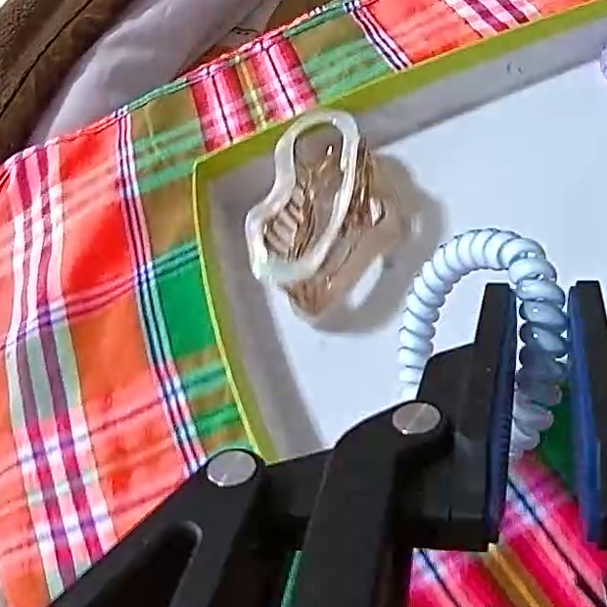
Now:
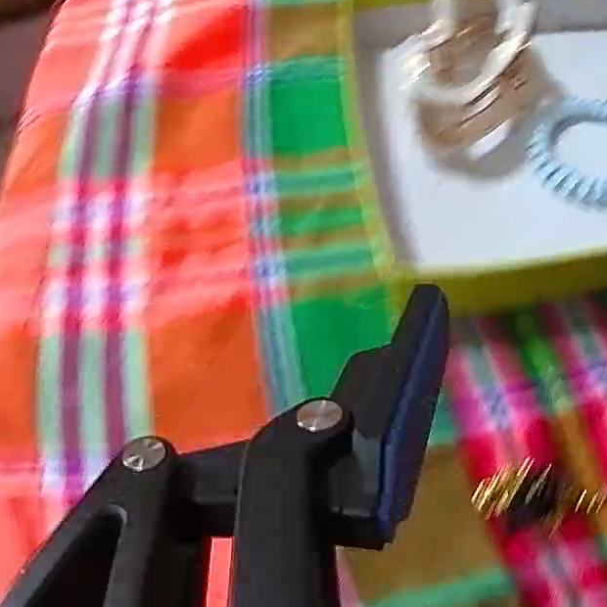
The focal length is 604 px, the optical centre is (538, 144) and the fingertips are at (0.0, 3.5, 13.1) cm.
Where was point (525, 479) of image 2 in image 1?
out of view
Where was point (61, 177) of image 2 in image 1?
[15, 424]
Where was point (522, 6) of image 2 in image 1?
[352, 139]
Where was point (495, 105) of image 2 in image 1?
[356, 249]
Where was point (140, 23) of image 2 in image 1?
[39, 243]
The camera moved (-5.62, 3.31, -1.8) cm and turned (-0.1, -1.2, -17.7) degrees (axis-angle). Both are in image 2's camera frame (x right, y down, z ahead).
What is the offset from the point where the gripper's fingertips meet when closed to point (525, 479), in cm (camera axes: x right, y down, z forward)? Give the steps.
In image 1: out of view, so can't triangulate
Estimated depth ≈ 15.5 cm
Right of the camera ≈ -0.4 cm
Down from the camera ≈ 9.7 cm
Offset = (right, down, depth) − fingertips = (-0.4, 9.7, 15.5) − (0.0, 3.5, 13.1) = (-0.4, 6.2, 2.4) cm
Would closing now pinch that exact spot? no
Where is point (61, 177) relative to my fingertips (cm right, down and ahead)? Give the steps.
In image 1: (15, 424)
Lens distortion: too large to triangulate
Estimated depth ≈ 18.9 cm
Right of the camera ≈ -19.4 cm
Down from the camera ≈ 1.4 cm
Offset = (right, down, depth) − fingertips = (-19.4, 1.4, 18.9) − (0.0, 3.5, 13.1) = (-19.4, -2.1, 5.8) cm
Would closing now pinch that exact spot? no
